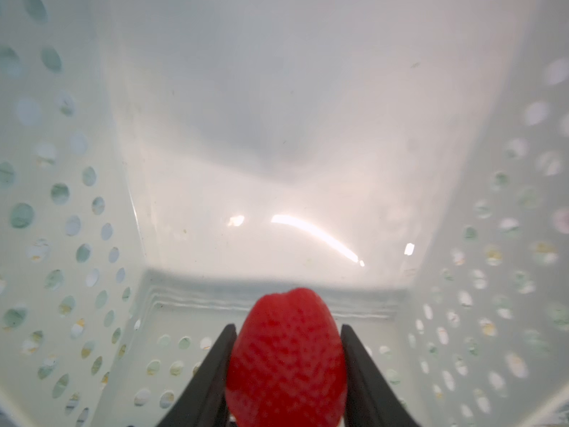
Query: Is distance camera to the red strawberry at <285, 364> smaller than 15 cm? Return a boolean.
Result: true
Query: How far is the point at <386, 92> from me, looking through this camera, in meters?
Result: Around 0.115 m.
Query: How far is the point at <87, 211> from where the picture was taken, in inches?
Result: Looks like 4.3 in.
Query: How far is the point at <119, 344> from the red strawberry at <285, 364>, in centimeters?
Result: About 12.9 cm, straight-line.
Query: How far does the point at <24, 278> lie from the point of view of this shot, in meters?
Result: Roughly 0.087 m from the viewpoint.
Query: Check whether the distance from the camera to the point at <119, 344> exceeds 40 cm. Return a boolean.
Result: false
